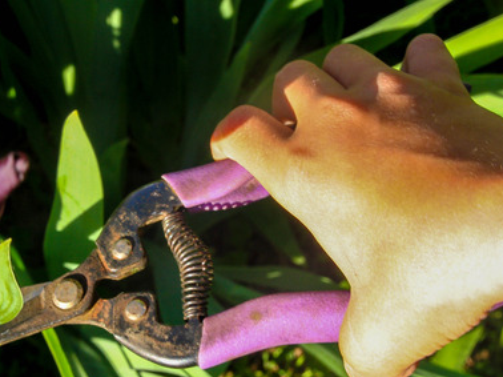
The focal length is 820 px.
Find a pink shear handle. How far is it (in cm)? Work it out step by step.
Location: (272, 324)
Endpoints: (201, 343), (347, 304)
Apparent size = sqrt((347 - 201)**2 + (343 - 304)**2) = 151 px
Real size ~ 5.1 cm
Distance from the camera = focal length * real size / apparent size = 820 * 5.1 / 151 = 27.7 cm
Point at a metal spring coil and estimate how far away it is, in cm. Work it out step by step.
Location: (189, 265)
Endpoints: (176, 212), (202, 317)
Apparent size = sqrt((202 - 176)**2 + (317 - 212)**2) = 108 px
Real size ~ 3.7 cm
Distance from the camera = focal length * real size / apparent size = 820 * 3.7 / 108 = 28.1 cm
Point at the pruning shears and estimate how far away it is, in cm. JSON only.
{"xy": [194, 284], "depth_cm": 27.8}
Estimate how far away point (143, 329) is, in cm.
28.2
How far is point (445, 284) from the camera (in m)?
0.225
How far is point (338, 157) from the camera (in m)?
0.243
